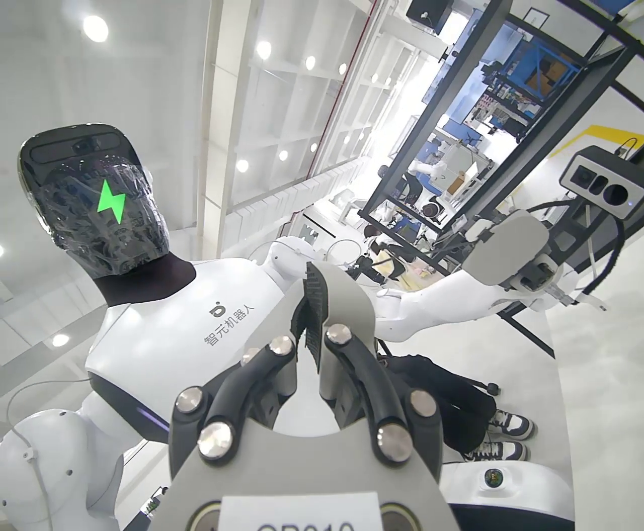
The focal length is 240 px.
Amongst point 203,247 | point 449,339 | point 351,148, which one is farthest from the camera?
point 351,148

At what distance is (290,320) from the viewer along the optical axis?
9.3 cm

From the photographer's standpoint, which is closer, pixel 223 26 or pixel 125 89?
pixel 125 89

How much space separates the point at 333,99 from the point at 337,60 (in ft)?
2.138

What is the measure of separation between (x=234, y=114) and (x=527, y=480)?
315.0cm

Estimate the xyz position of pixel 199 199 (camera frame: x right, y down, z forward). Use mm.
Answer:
(-1536, -737, 3181)

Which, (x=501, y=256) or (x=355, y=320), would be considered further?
(x=501, y=256)

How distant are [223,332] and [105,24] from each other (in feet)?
8.319

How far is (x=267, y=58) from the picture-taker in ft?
8.895

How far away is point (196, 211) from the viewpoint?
3.424m

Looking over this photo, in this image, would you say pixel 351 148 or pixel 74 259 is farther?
pixel 351 148

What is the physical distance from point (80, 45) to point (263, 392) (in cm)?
264.0

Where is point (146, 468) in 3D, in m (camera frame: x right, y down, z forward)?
(-2.140, 2.698, 2.809)

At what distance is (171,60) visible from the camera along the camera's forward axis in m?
2.035

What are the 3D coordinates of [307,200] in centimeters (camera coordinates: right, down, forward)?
(-19.1, -111.8, 496.9)

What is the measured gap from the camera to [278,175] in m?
4.440

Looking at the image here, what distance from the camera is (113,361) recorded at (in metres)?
0.280

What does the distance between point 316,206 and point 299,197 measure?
30.81 inches

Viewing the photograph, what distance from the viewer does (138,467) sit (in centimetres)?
278.9

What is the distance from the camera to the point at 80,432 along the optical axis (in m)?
0.235

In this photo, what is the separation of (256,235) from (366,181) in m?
2.990

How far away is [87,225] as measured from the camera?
0.300 meters

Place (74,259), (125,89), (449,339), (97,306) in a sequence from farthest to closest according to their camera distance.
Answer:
(97,306) > (125,89) > (449,339) > (74,259)
